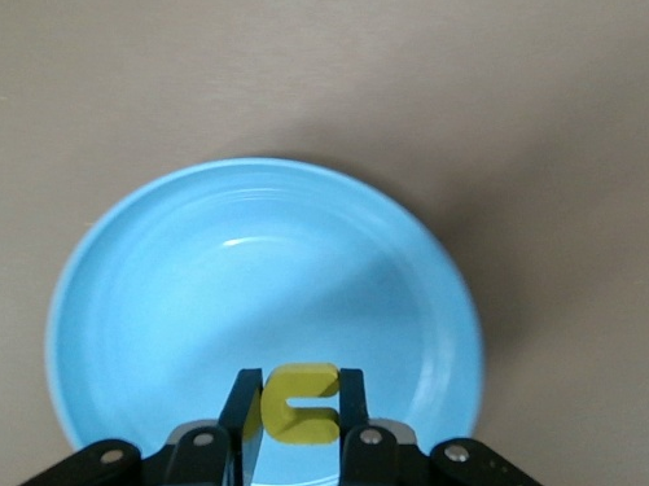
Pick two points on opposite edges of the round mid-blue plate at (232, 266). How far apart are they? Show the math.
True size ≈ 18.7 cm
Opposite edges: (51, 308), (471, 302)
Apparent size = √((471 - 51)² + (308 - 302)²) = 420 px
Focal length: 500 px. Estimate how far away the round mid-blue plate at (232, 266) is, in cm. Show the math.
Depth = focal length × true size / apparent size = 500 × 18.7 / 420 = 22.3 cm
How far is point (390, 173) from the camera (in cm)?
23.2
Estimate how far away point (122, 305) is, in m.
0.243
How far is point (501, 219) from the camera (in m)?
0.234
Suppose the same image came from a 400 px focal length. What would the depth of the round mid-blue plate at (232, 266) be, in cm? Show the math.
Depth = focal length × true size / apparent size = 400 × 18.7 / 420 = 17.8 cm
